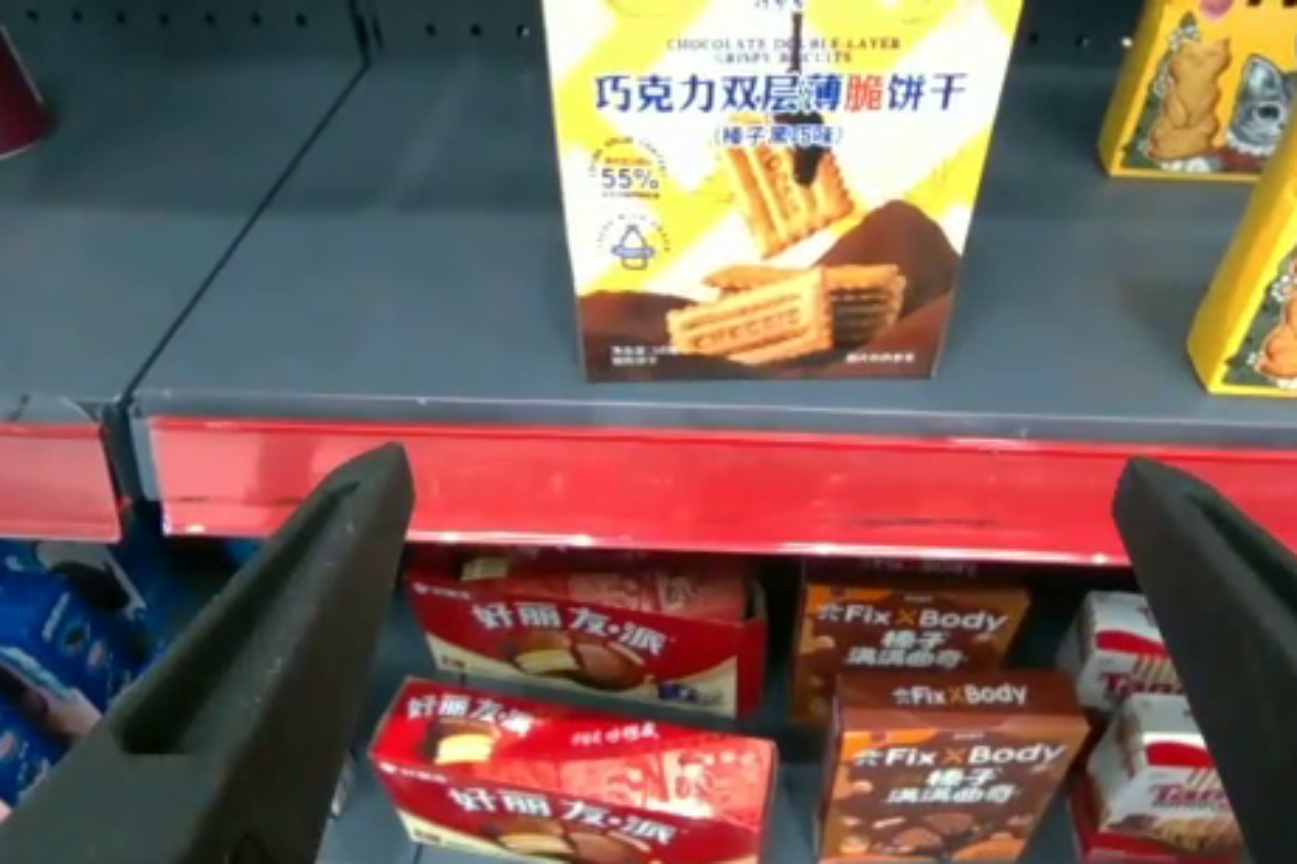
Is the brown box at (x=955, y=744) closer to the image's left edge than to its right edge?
no
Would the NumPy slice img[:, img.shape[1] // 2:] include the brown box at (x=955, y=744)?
yes
